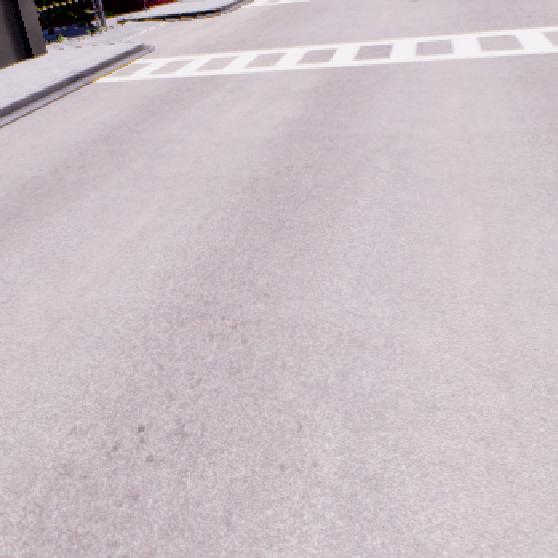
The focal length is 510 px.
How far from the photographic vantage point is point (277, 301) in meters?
4.74

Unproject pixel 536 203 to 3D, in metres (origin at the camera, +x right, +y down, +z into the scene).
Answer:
(2.73, -0.79, 6.11)

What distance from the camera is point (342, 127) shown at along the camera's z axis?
352 inches

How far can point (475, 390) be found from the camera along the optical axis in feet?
12.3

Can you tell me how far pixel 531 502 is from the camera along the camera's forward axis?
3.00 metres

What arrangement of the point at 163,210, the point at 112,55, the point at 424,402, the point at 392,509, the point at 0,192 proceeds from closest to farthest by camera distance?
the point at 392,509 → the point at 424,402 → the point at 163,210 → the point at 0,192 → the point at 112,55

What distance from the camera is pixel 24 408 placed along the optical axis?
3.66 metres

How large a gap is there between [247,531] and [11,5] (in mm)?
19598

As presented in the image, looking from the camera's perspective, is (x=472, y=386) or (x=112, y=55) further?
(x=112, y=55)

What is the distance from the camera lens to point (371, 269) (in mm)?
5134

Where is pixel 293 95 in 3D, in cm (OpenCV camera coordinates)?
(21, -377, 1101)

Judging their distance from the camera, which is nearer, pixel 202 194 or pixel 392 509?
pixel 392 509

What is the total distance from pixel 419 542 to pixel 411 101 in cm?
855

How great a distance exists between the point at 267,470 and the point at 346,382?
0.96 metres

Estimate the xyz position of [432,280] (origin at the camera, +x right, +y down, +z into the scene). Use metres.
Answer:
(1.35, 0.03, 4.92)

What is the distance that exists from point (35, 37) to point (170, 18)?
30.0 ft

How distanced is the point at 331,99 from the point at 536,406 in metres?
8.09

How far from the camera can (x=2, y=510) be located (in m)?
2.92

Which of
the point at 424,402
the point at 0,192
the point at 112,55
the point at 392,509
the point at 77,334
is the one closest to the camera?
the point at 392,509

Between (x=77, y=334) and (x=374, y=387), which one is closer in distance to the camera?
(x=374, y=387)

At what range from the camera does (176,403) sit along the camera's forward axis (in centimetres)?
368

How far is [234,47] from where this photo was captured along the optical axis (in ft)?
55.2

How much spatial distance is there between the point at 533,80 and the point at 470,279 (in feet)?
23.1
